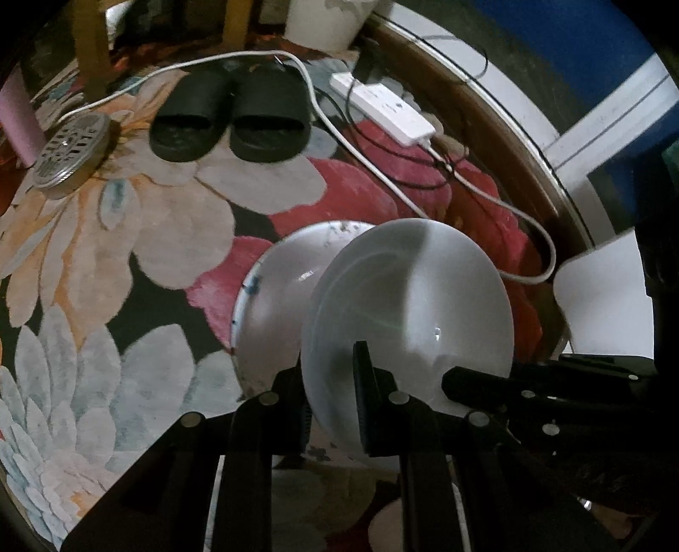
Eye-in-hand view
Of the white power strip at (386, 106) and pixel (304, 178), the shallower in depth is pixel (304, 178).
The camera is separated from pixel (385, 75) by forty-four centimetres.
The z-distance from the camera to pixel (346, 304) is thirteen centimetres.
